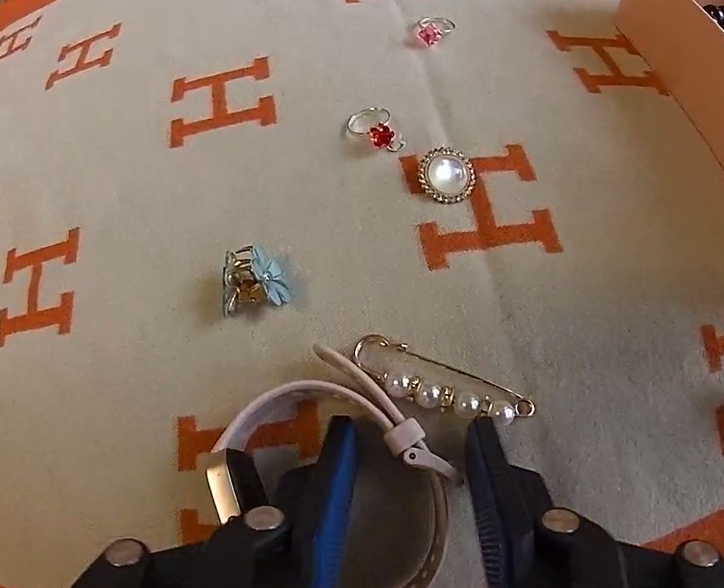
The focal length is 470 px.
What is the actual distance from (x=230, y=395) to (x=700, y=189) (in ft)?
0.616

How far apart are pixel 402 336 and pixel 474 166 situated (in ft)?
0.217

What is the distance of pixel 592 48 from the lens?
17.8cm

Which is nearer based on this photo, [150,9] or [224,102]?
[224,102]

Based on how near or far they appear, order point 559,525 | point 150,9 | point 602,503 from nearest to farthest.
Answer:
point 559,525, point 602,503, point 150,9

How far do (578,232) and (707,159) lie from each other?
0.268 ft

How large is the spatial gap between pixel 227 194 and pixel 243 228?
1.7cm

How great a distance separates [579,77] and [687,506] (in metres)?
0.172

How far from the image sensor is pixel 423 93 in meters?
0.170

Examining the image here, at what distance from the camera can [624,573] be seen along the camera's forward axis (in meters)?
0.056

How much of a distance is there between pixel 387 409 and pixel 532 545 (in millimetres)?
56

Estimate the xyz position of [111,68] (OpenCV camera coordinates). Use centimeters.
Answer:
(-13.3, -11.8, 19.9)

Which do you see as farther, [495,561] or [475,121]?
[475,121]

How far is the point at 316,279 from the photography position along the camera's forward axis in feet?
0.475

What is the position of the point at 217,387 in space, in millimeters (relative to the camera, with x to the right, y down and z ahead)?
(-44, 28, 135)

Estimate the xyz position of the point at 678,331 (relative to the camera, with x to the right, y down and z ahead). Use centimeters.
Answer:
(10.4, 1.1, 12.8)

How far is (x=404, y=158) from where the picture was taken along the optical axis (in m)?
0.159

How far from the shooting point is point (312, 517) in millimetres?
77

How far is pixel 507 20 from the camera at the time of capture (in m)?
0.187

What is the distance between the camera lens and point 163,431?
131 mm

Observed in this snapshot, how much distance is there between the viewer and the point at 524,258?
14.2 cm

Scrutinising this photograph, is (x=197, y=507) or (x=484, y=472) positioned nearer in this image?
(x=484, y=472)

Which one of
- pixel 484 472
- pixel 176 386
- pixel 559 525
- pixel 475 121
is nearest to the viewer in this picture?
pixel 559 525
